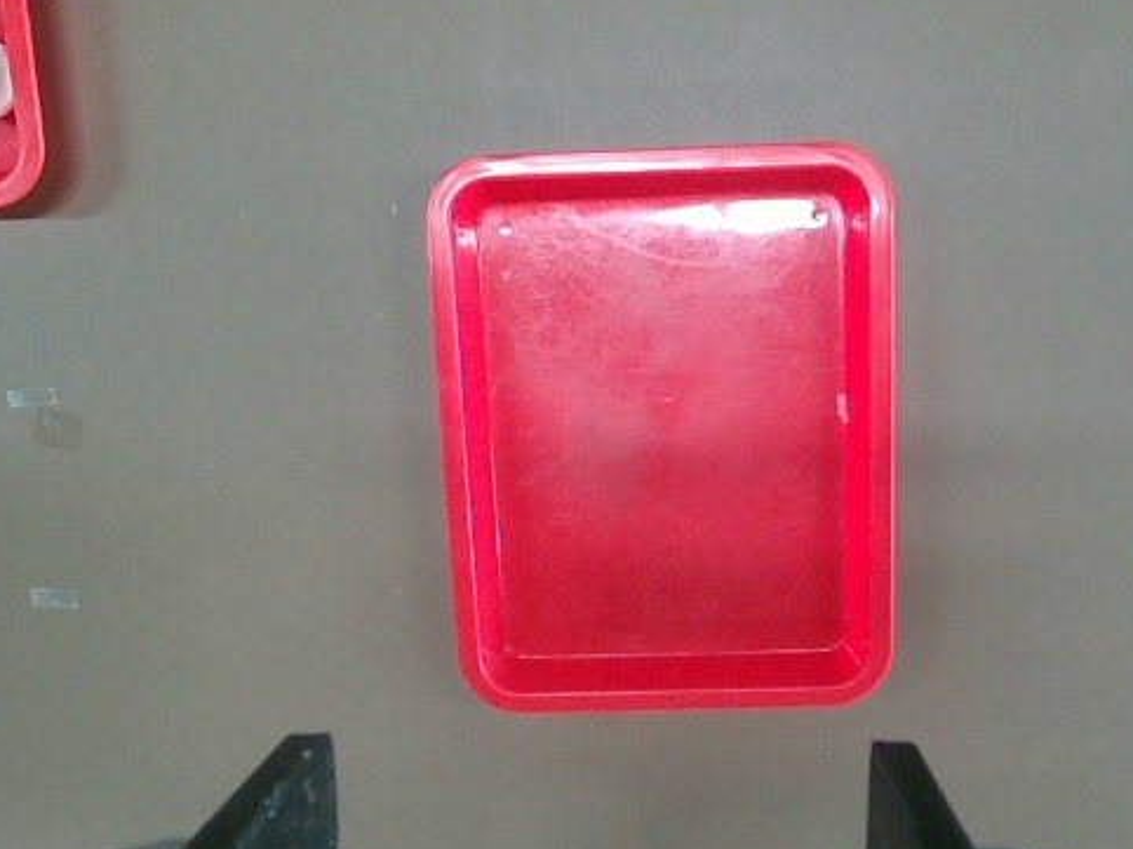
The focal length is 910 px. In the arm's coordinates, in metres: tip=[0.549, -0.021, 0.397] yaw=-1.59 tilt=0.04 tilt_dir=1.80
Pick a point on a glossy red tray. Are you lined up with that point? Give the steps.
Glossy red tray: pixel (664, 238)
Spot straight below the gripper: (669, 444)
Gap right in the image ≈ -0.001 m
Gap up in the image ≈ 0.125 m
Image right, in the arm's axes = (cos(yaw), sin(yaw)) = (cos(-1.59), sin(-1.59)) = (-0.019, -1.000)
Image up, in the arm's axes = (-sin(yaw), cos(yaw)) = (1.000, -0.019)
Move = gap right · image right + gap up · image up = -0.001 · (-0.019, -1.000) + 0.125 · (1.000, -0.019) = (0.125, -0.001) m
New position = tip + move = (0.549, -0.021) + (0.125, -0.001) = (0.674, -0.022) m
Length of the move = √(0.125² + (-0.001)²) = 0.125 m
Lined up (within 0.02 m)? 0.125 ≥ 0.02, so no
